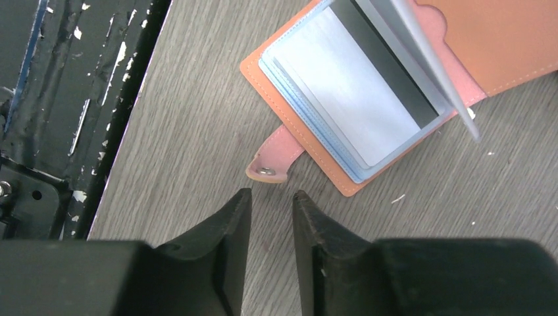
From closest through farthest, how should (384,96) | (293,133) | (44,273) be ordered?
(44,273) → (384,96) → (293,133)

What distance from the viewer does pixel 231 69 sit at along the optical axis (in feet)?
0.56

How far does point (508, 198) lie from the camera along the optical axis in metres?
0.18

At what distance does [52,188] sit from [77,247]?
186mm

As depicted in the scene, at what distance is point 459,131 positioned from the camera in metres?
0.17

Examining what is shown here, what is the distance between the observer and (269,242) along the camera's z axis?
186mm

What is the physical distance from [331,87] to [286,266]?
11.6 centimetres

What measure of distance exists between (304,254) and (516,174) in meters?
0.16

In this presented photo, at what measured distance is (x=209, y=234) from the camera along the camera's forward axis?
8.7 centimetres

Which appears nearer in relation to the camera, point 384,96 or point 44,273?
point 44,273

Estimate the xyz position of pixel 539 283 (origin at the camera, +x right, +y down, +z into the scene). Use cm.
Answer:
(2.9, 1.3, 3.1)

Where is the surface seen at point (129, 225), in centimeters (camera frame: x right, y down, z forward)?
(-9.7, 4.2, 18.8)

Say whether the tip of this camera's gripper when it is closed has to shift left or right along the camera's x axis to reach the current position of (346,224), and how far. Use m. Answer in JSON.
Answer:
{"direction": "right", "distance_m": 0.048}

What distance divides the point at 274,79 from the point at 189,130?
0.06 metres

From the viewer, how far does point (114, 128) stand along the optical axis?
0.591 feet

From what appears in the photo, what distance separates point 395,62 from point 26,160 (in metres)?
0.23

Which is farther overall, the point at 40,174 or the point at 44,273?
the point at 40,174

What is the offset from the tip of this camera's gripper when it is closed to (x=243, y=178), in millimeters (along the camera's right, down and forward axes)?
(-17, -8, 32)

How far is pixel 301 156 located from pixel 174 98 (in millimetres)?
87

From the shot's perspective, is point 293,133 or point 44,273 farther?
point 293,133

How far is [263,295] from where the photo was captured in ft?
0.63

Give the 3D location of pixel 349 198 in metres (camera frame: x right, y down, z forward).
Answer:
(0.047, 0.023, 0.180)

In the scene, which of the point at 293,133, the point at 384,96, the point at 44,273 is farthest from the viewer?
the point at 293,133

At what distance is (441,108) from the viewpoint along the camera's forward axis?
0.484ft

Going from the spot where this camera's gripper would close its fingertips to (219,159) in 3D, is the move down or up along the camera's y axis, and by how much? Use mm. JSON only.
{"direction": "up", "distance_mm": 19}

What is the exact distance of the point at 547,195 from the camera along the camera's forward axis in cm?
17.4

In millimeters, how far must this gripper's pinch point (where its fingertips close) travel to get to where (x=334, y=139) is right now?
48
